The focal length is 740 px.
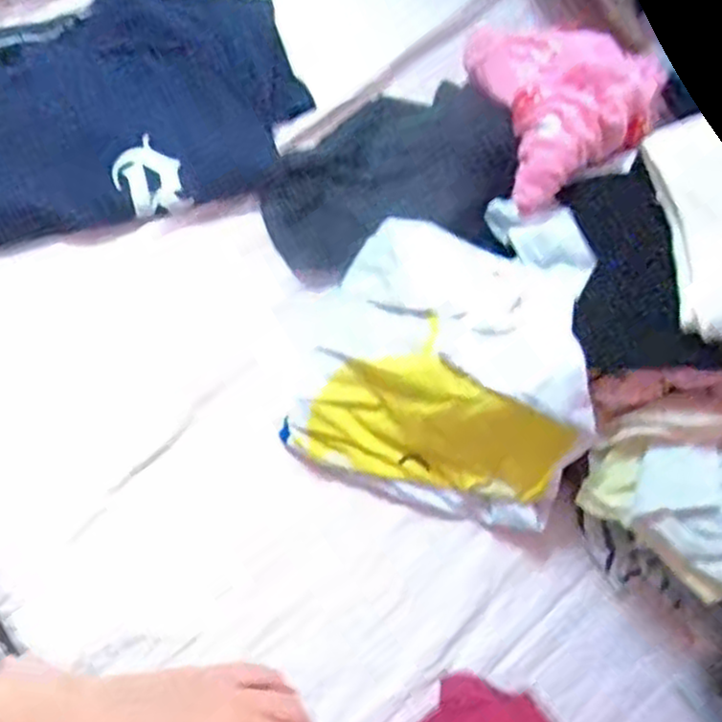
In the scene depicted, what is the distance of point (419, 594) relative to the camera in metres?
0.52

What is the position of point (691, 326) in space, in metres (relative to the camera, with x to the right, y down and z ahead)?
(0.190, -0.020, 0.427)

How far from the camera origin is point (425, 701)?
19.61 inches

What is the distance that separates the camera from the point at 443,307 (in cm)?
49.6

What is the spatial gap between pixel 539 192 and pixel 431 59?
197mm

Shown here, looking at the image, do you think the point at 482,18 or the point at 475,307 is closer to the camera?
the point at 475,307

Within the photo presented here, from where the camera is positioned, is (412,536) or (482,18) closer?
(412,536)

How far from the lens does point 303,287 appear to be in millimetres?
594

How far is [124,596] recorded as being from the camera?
1.664ft

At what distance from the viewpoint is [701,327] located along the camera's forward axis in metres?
0.42

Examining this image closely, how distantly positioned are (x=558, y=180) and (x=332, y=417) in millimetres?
244

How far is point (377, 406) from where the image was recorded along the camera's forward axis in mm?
515

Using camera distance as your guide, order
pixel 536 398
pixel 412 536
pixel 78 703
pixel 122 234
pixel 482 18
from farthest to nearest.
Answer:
pixel 482 18 → pixel 122 234 → pixel 412 536 → pixel 536 398 → pixel 78 703

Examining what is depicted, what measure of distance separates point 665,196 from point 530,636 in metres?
0.32

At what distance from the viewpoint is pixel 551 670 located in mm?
511

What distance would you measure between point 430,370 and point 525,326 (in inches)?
2.70

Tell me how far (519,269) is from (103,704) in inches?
14.33

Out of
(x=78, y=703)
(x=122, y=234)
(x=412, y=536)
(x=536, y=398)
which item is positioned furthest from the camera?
(x=122, y=234)

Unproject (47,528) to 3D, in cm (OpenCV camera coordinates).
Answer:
(-22.0, 11.7, 52.0)

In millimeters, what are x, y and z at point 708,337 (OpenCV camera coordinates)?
(197, -13, 420)

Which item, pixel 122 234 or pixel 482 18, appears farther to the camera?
pixel 482 18

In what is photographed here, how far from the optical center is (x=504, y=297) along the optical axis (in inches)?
19.56

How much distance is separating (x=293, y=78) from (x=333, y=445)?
33.1 cm
